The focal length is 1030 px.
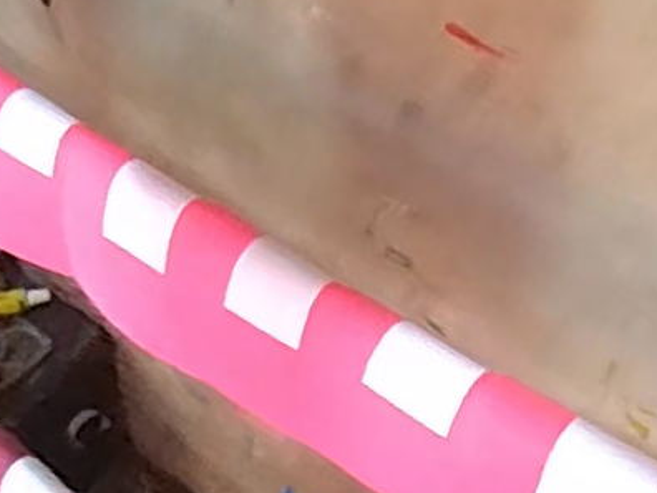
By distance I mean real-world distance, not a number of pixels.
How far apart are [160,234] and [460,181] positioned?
0.230 metres

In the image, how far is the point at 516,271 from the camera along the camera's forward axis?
722mm

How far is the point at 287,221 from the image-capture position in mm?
887

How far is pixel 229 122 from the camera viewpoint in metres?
0.857

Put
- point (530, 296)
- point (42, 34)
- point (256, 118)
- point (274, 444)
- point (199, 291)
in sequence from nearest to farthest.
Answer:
point (199, 291)
point (530, 296)
point (256, 118)
point (42, 34)
point (274, 444)

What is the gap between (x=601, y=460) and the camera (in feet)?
1.457

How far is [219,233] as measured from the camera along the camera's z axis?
54.7 centimetres

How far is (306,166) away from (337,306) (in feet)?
1.054

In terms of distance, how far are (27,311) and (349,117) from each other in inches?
27.44

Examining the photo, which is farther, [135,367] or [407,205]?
[135,367]

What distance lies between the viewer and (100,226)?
0.590 m

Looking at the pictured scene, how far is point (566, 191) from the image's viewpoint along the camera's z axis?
643 millimetres

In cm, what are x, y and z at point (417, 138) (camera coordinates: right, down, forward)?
(6.1, -7.4, 70.1)

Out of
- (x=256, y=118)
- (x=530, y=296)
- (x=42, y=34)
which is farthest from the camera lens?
(x=42, y=34)

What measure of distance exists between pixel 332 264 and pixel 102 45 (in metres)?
0.279

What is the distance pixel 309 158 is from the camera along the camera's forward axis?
80.3cm

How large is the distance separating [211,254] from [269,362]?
0.065 meters

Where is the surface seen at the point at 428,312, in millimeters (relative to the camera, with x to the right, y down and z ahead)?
(79, 52, 807)

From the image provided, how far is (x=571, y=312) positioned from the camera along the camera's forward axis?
70.9 cm

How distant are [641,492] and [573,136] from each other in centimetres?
24.0

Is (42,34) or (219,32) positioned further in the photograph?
(42,34)

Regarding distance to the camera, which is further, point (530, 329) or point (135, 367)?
point (135, 367)

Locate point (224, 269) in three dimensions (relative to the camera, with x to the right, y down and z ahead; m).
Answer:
(-0.054, 0.012, 0.543)
